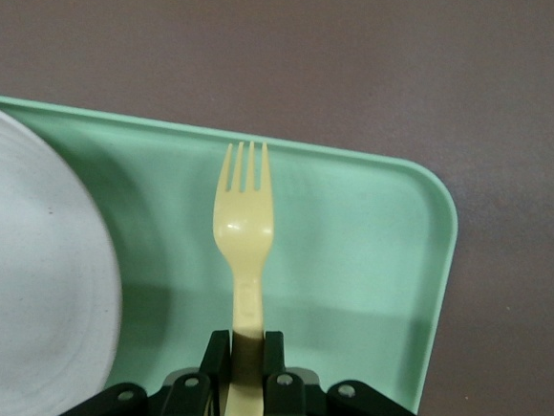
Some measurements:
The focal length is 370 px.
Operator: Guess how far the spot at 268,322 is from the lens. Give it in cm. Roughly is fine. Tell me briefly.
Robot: Estimated at 20 centimetres.
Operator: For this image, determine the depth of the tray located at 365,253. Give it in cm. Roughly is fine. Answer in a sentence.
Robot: I'd estimate 20 centimetres.
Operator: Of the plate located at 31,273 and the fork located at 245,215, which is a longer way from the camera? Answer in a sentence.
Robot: It's the plate.
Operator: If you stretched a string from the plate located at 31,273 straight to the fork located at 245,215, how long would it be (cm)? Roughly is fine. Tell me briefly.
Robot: Roughly 13 centimetres.
